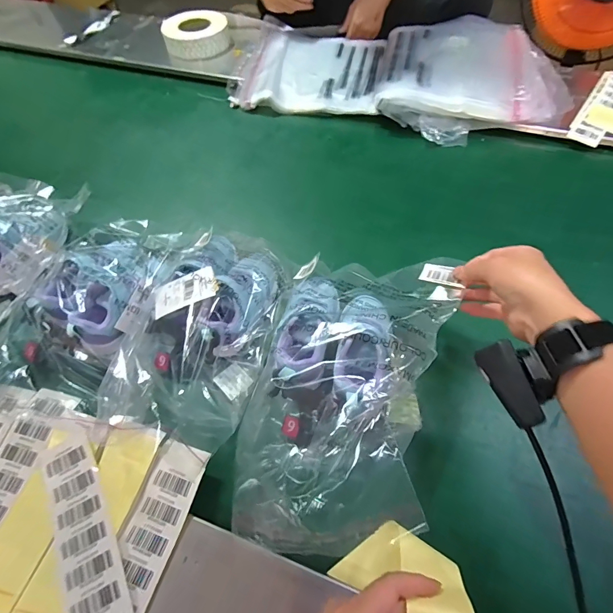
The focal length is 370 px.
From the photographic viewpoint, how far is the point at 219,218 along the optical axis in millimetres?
647

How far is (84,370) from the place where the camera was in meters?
0.45

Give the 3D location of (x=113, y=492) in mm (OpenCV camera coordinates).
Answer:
(-186, 180, 354)

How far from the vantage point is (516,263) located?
0.34 m

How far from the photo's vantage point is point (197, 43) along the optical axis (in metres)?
0.82

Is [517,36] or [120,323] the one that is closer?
[120,323]

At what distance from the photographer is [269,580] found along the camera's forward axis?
1.775 feet

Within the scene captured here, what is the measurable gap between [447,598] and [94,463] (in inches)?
13.49

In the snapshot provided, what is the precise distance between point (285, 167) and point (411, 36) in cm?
41.7

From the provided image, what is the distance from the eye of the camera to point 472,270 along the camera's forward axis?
1.250ft

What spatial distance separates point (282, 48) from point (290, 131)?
252 mm

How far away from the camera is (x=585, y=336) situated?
26.7 cm

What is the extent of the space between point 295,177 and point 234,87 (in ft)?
0.98

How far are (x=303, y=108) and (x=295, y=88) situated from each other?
53 millimetres

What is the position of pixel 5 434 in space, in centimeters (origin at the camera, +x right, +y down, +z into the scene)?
(-31.7, 13.5, 38.6)

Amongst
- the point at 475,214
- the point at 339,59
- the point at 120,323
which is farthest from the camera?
the point at 339,59

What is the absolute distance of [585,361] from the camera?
0.861 feet

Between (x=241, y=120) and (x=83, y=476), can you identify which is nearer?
(x=83, y=476)

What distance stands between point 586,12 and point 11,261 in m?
1.17

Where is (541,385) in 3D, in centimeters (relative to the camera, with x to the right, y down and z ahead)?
(19.1, 6.5, 29.8)

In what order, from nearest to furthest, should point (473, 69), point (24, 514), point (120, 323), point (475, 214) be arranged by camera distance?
point (24, 514) → point (120, 323) → point (475, 214) → point (473, 69)

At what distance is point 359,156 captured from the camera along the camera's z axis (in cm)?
69.3

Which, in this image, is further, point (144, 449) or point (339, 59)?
point (339, 59)
